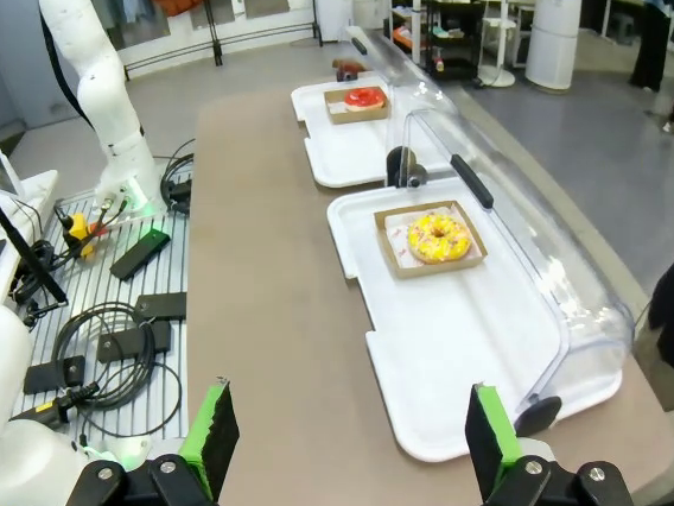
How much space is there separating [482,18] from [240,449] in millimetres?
3429

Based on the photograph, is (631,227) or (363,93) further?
(631,227)

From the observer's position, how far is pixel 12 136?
10.644ft

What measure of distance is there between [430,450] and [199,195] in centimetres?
63.0

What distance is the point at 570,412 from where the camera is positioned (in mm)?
426

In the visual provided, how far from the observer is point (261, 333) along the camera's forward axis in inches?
22.51

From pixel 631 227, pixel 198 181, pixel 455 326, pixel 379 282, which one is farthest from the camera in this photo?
pixel 631 227

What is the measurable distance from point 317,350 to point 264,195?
356mm

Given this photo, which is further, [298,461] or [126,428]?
[126,428]

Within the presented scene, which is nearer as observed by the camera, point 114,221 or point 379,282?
point 379,282

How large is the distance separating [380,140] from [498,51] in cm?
287.3

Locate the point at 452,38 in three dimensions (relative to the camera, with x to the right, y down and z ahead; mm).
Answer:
(912, -1698, 3031)

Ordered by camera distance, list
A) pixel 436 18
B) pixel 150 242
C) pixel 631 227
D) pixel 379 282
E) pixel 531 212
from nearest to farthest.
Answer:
1. pixel 531 212
2. pixel 379 282
3. pixel 150 242
4. pixel 631 227
5. pixel 436 18

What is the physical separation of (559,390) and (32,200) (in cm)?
131.9

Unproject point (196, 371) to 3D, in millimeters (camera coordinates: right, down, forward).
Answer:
(-187, 156, 535)

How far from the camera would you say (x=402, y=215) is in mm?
685

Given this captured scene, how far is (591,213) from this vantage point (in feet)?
6.411

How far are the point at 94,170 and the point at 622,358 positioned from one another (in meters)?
3.067

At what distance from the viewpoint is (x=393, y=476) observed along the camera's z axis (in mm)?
420

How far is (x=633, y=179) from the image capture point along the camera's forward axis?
2144mm

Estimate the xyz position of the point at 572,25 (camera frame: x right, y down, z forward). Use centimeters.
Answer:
(178.6, -174.8, 260.6)

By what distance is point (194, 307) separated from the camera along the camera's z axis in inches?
24.15

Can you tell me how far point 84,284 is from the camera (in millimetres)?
868
